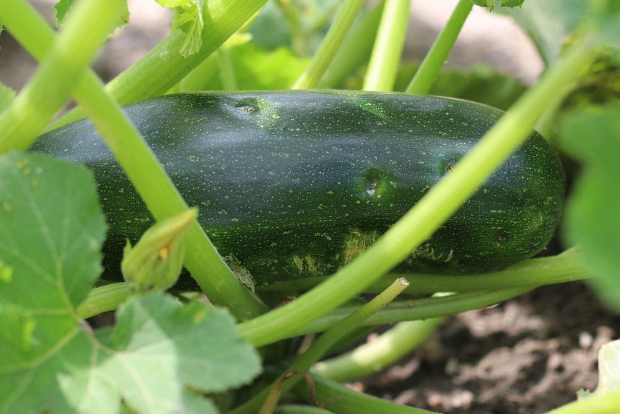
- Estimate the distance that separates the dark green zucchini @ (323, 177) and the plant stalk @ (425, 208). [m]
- About 0.156 m
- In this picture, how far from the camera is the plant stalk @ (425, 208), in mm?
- About 463 mm
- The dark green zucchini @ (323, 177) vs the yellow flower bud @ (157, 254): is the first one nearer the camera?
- No
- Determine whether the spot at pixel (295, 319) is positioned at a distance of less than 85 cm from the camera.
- Yes
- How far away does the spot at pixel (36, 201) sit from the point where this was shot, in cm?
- About 48.9 cm
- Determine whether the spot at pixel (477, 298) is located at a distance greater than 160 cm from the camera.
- No
